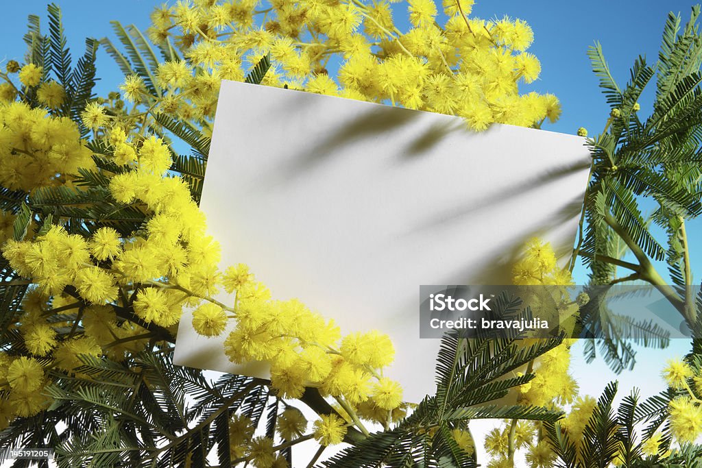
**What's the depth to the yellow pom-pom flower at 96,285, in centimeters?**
About 30.7 centimeters.

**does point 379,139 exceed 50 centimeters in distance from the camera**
no

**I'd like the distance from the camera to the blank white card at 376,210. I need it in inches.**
It's 13.2 inches away.

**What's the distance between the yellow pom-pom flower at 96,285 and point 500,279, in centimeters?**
Estimated: 13.9 centimeters.

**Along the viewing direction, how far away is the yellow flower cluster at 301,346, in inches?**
Approximately 12.4 inches.

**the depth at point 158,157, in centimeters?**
32.2 centimeters, roughly.

